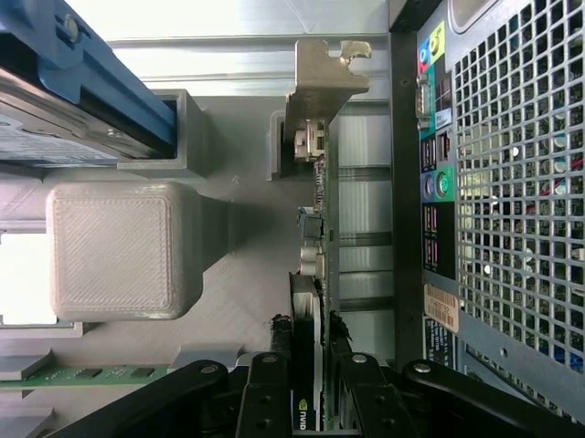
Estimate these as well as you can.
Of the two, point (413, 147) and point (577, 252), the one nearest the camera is point (577, 252).
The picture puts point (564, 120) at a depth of 102 mm.
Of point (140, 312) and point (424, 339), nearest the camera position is point (140, 312).
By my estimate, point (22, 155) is 161 mm from the camera.
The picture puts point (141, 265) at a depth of 71 mm.
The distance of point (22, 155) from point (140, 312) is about 137 mm.
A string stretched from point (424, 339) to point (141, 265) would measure 182 mm.
